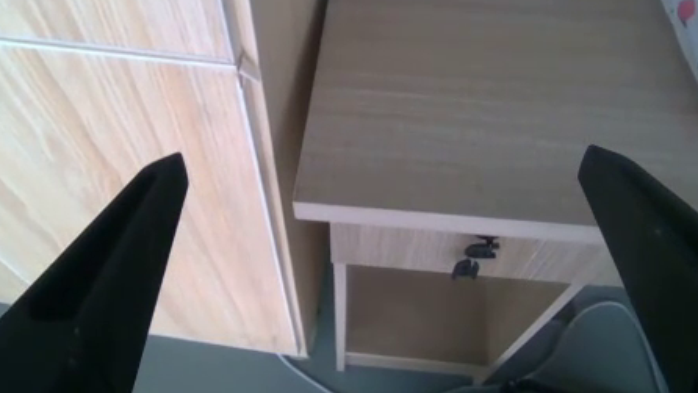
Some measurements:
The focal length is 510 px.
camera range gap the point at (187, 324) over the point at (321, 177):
47.9cm
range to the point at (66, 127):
44.8cm
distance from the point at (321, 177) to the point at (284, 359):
71.0cm
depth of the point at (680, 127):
49.2cm
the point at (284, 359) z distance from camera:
105.2cm
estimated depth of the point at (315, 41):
57.5cm
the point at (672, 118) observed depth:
49.8cm
